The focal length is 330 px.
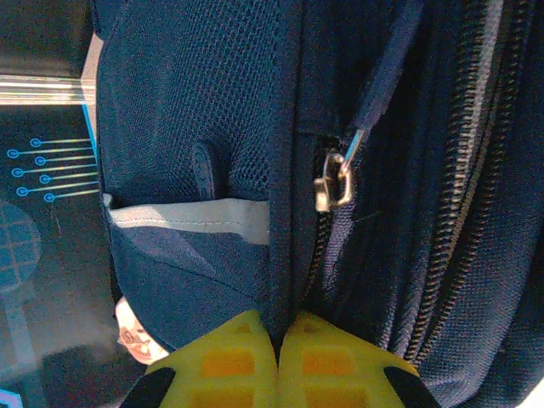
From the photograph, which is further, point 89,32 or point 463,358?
point 89,32

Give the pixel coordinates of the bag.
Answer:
(186, 103)

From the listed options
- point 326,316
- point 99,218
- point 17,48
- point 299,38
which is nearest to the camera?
point 299,38

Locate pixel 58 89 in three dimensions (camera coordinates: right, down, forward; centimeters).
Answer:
(-42.3, -23.2, 64.8)

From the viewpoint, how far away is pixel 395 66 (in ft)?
0.226

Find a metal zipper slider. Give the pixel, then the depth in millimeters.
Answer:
[334,183], 74 millimeters

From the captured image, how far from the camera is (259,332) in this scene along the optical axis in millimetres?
79

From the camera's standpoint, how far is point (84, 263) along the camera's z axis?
651 millimetres

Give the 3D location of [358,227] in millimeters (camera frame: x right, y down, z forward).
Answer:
(21, 5, 83)

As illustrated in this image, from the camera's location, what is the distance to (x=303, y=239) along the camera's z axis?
7.7 cm

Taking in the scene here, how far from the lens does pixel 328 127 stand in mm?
72

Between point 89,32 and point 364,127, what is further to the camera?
point 89,32

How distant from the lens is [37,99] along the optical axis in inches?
24.93

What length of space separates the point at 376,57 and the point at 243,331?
69 mm

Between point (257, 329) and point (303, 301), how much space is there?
1.5 centimetres

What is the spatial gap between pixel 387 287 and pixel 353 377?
0.096ft

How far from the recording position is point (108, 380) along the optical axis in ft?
2.114

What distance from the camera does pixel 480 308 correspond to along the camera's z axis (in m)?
0.086
